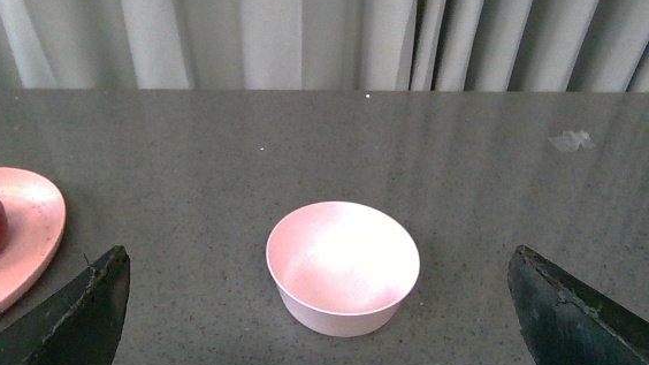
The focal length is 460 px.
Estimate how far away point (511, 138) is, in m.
0.60
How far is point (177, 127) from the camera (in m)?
0.62
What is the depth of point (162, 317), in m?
0.36
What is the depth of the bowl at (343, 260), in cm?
40.0
